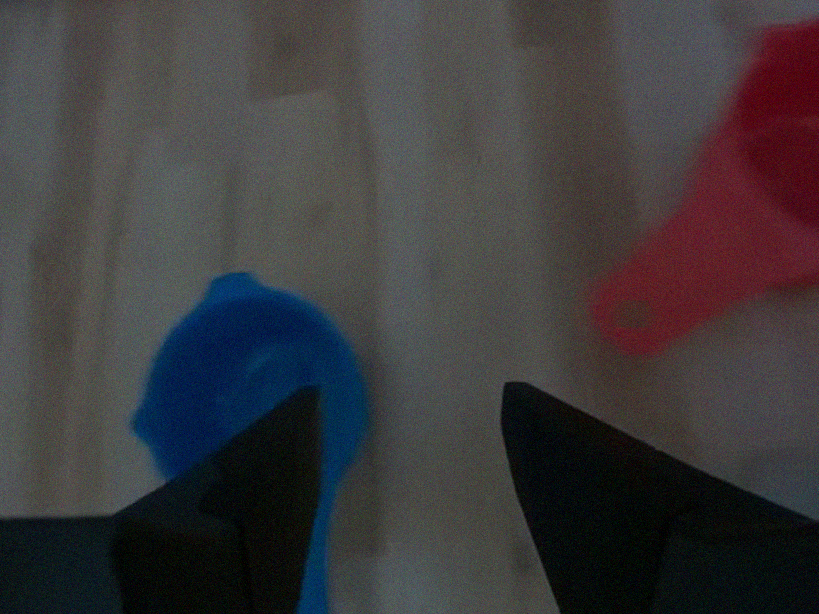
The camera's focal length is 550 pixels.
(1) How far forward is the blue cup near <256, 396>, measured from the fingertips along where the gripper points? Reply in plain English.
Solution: Only counting the approach direction, the blue cup near <256, 396> is forward of the fingertip plane by 4.6 inches.
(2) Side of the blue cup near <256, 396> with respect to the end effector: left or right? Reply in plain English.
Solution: Compared with the jaws, the blue cup near <256, 396> is off to the left.
